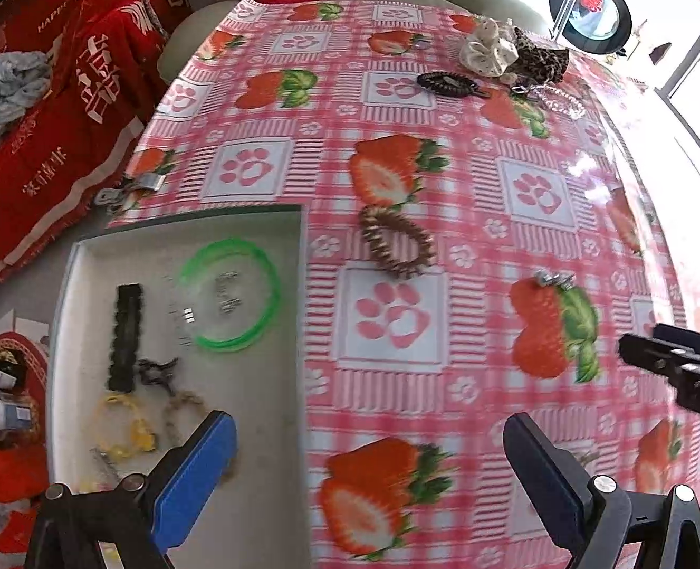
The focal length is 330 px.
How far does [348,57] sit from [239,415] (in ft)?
1.27

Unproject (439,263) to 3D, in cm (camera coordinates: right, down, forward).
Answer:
(6.2, -1.6, 22.2)

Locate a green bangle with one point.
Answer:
(231, 295)

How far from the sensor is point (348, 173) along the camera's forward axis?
253mm

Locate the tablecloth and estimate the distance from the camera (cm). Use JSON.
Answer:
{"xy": [471, 117], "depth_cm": 28.1}

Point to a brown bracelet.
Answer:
(396, 242)

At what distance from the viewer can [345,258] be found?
0.23m

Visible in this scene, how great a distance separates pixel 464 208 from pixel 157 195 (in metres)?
0.27

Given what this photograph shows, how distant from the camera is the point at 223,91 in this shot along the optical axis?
1.017ft

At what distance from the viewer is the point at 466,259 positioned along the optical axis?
0.22 m

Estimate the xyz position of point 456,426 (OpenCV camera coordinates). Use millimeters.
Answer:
(67, 88, 183)

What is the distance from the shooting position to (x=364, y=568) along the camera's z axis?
15.1 centimetres

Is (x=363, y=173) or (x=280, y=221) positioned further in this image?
(x=363, y=173)

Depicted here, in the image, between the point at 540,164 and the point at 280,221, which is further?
the point at 540,164

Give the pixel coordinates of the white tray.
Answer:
(63, 297)

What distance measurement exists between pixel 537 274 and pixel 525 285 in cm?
1.3

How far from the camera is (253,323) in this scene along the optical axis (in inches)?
8.01

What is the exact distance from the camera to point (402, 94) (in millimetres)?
291

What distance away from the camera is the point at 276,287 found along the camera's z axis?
20.7 centimetres

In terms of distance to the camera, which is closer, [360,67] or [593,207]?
[593,207]

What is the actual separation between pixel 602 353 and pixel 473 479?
5.60 inches
